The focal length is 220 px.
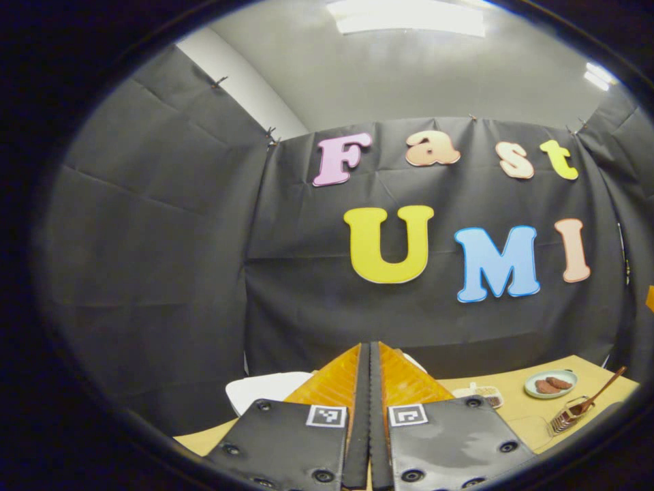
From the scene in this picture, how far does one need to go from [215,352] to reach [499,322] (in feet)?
3.740

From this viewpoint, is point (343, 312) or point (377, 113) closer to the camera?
point (343, 312)

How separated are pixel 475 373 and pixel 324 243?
85.2cm

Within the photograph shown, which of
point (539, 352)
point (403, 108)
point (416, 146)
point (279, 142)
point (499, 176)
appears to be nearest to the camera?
point (539, 352)

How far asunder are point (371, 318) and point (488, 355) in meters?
0.484

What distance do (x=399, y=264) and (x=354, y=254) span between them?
180 millimetres

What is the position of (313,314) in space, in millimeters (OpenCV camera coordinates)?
(-63, 313, 846)

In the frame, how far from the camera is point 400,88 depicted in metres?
1.595

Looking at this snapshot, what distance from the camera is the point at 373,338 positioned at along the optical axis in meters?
0.725

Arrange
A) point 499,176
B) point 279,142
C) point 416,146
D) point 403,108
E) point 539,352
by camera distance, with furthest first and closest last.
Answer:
point 403,108, point 279,142, point 416,146, point 499,176, point 539,352

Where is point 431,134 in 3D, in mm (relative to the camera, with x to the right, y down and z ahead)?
(474, -620, 835)

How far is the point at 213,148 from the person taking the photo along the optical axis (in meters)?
0.873

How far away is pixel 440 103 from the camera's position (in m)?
1.555

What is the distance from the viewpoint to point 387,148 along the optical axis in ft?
3.042

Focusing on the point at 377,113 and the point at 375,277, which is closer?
the point at 375,277

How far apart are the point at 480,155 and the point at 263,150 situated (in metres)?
1.249

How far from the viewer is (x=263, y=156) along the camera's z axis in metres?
1.259

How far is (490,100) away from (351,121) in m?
1.694

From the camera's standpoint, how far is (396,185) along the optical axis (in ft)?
2.785

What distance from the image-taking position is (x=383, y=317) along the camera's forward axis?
28.77 inches

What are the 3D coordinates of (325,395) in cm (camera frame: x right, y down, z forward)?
(-0.5, 7.5, 7.5)

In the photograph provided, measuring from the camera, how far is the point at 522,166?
0.591 metres

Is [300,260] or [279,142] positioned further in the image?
[279,142]
